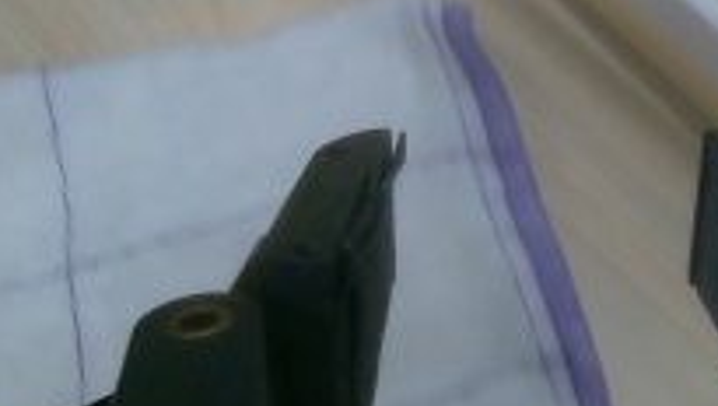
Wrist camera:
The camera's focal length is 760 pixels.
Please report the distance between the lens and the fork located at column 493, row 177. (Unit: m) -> not in frame
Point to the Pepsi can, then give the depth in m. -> not in view
